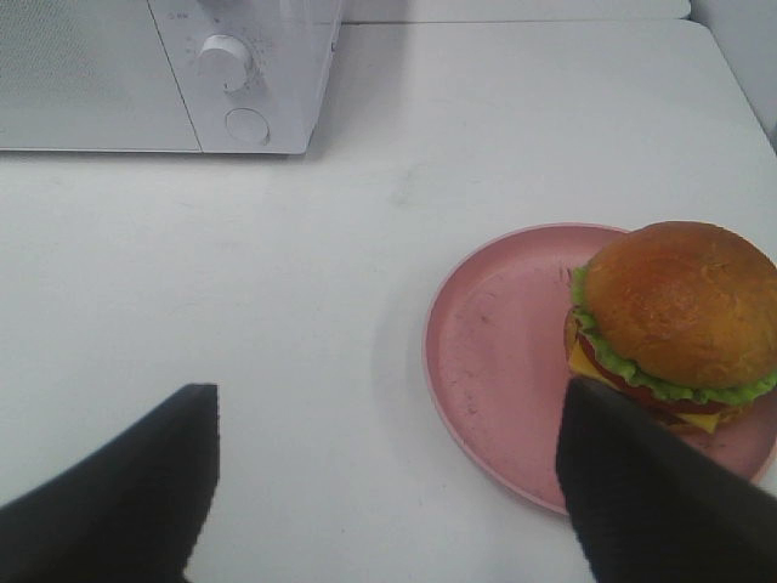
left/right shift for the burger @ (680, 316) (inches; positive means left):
-5.8
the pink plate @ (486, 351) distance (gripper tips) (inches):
11.3
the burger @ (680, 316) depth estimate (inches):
11.9
